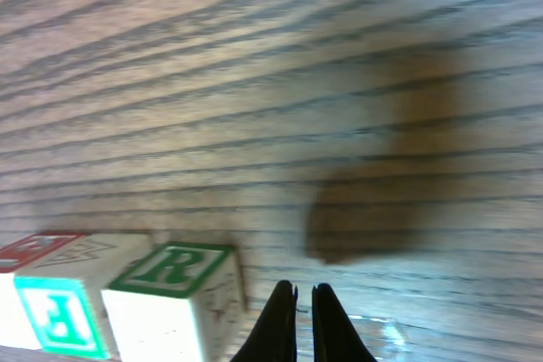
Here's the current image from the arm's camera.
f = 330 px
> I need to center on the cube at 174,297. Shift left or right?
left
